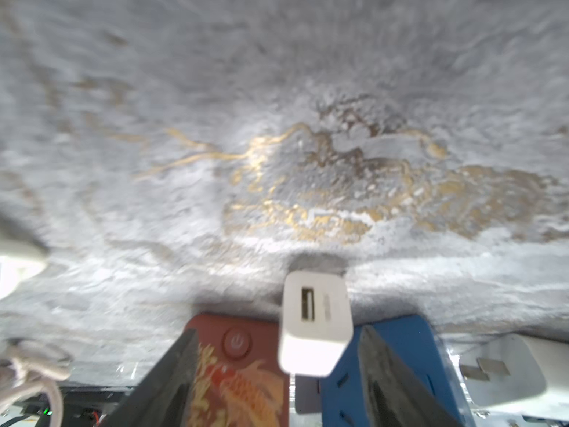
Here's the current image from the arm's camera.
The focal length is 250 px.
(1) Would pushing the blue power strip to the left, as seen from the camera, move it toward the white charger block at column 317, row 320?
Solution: yes
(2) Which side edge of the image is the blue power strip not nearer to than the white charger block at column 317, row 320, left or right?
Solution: left
